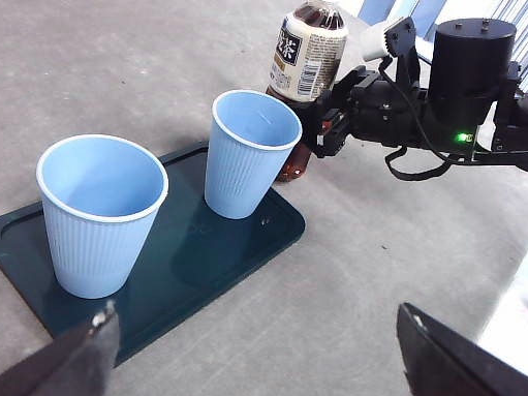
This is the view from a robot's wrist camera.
Q: Suppose a check flags an error unless the blue cup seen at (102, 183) sits left of the gripper from the camera's view. Would the check pass?
A: Yes
Q: Is there more horizontal room between the blue cup and the right edge of the photo than between it and the left edge?
A: Yes
